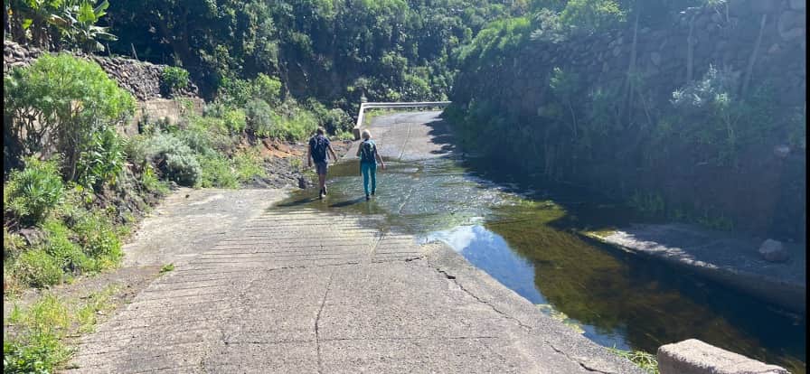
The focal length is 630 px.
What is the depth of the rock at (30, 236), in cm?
751.2
